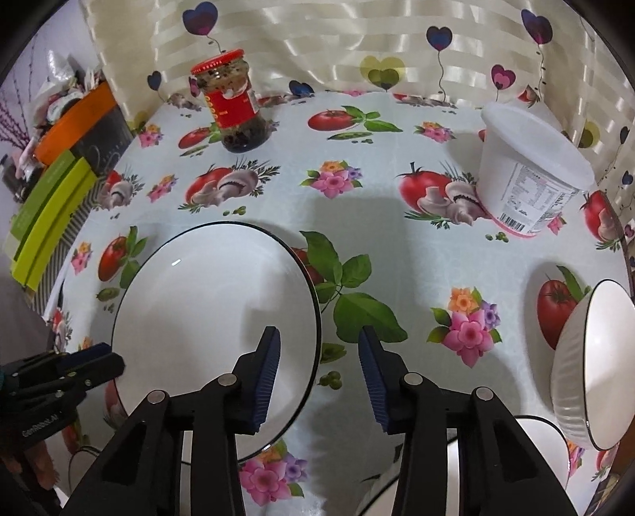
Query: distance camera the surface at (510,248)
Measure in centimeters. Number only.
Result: 16.6
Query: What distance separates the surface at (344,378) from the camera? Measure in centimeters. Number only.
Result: 14.4
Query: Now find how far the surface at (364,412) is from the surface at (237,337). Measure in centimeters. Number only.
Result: 9.9
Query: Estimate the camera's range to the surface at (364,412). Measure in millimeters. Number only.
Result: 131
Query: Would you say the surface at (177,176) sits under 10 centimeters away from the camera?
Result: no
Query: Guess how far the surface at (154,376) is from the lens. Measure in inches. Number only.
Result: 5.9
